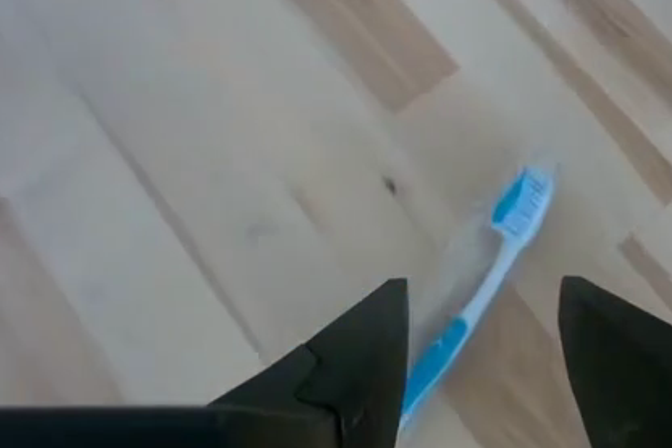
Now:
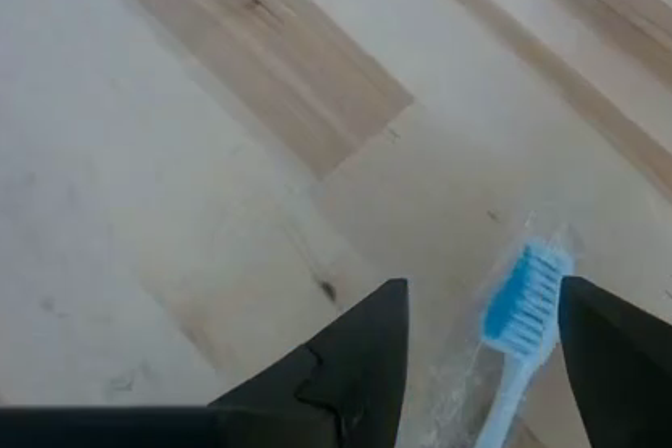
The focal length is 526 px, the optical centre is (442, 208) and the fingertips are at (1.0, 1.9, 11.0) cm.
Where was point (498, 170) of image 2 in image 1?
[511, 119]
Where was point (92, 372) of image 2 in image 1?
[238, 220]
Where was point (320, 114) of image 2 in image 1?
[394, 71]
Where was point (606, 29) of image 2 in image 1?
[601, 32]
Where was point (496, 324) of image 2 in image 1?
[499, 215]
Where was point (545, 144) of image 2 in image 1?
[545, 106]
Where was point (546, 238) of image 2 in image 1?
[539, 166]
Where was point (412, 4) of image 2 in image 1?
[465, 0]
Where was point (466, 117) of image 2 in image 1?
[494, 83]
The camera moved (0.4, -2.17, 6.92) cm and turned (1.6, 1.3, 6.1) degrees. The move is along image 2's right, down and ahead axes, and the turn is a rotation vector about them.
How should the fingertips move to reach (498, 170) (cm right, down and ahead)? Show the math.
In image 1: (511, 119)
Lens distortion: small
With the camera's turn undone = (511, 119) rotated by (-1.6, -1.3, -6.1) degrees = (490, 128)
Shift in y = 128 − 170 = -42 px
Pixels from centre = 128 − 208 = -80 px
Depth = (focal length × move down − pixels from centre × move ahead) / shift = (526 × (-2.17) − (-80) × 6.92) / (-42) = (-1141.42 − (-553.6)) / (-42) = -587.82 / (-42) = 14.0 cm
Right of the camera = (x − centre x) × depth / focal length = (498 − 442) × 14.0 / 526 = 1.5 cm
Down from the camera = (y − centre y) × depth / focal length = (170 − 208) × 14.0 / 526 = -1.0 cm
Offset = (right, down, depth) − fingertips = (1.5, -1.0, 14.0) − (1.0, 1.9, 11.0) = (0.5, -2.9, 3.0) cm
Between the fingers? no
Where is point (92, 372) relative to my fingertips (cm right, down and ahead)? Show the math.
In image 1: (238, 220)
Lens distortion: small
With the camera's turn undone = (238, 220) rotated by (-1.6, -1.3, -6.1) degrees = (227, 257)
Shift in x = 227 − 92 = 135 px
Pixels from centre = 227 − 442 = -215 px
Depth = (focal length × move right − pixels from centre × move ahead) / shift = (526 × 0.4 − (-215) × 6.92) / 135 = (210.4 − (-1487.8)) / 135 = 1698.2 / 135 = 12.6 cm
Right of the camera = (x − centre x) × depth / focal length = (92 − 442) × 12.6 / 526 = -8.4 cm
Down from the camera = (y − centre y) × depth / focal length = (372 − 208) × 12.6 / 526 = 3.9 cm
Offset = (right, down, depth) − fingertips = (-8.4, 3.9, 12.6) − (1.0, 1.9, 11.0) = (-9.4, 2.0, 1.6) cm
Between the fingers? no
